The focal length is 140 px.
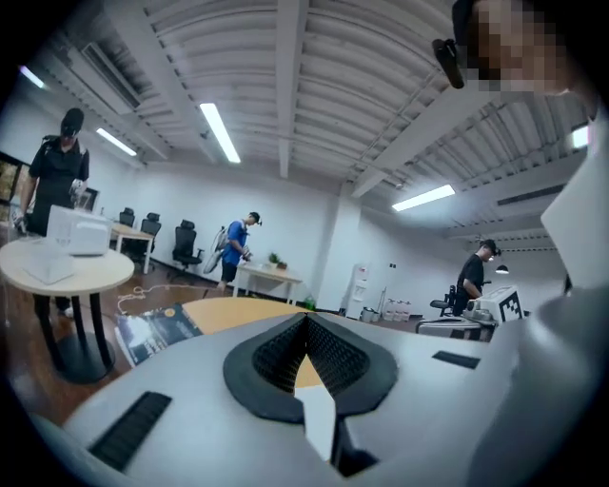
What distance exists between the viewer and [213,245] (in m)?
2.89

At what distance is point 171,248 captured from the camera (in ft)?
8.97

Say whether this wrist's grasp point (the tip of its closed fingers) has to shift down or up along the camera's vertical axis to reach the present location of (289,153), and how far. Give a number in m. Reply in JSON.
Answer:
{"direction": "up", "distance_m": 1.726}

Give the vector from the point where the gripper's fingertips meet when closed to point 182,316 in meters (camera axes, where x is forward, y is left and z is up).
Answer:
(0.282, 0.456, -0.212)

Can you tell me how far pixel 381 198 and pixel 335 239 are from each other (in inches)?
68.09

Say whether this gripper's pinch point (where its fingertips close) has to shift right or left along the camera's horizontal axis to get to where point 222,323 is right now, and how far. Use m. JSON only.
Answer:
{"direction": "left", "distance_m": 0.389}

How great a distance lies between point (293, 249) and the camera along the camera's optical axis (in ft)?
10.24

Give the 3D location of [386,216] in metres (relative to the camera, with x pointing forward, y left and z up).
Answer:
(3.427, -2.114, 0.705)

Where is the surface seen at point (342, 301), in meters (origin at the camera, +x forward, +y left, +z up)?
(3.097, -0.830, -1.345)

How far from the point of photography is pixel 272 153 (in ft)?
8.99

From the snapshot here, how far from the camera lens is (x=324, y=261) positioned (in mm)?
3162

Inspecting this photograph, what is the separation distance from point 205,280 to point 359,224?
3809 mm

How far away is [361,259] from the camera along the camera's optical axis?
3.30 metres

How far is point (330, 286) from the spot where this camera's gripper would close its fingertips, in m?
3.04

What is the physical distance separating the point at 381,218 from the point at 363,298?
2.02 metres

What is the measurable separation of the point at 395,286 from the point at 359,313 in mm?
1322

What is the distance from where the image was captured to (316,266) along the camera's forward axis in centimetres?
315.6

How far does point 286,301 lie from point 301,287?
442 millimetres

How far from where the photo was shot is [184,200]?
280.0 centimetres

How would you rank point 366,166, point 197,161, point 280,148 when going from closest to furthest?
point 280,148, point 366,166, point 197,161

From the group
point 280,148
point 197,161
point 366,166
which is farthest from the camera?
point 197,161

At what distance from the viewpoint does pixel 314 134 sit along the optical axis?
78.99 inches

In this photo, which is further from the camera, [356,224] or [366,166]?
[356,224]

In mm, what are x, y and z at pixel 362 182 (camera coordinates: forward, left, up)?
(2618, -1117, 1217)

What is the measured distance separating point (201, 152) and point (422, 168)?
493.5 centimetres

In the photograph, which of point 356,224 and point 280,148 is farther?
point 356,224
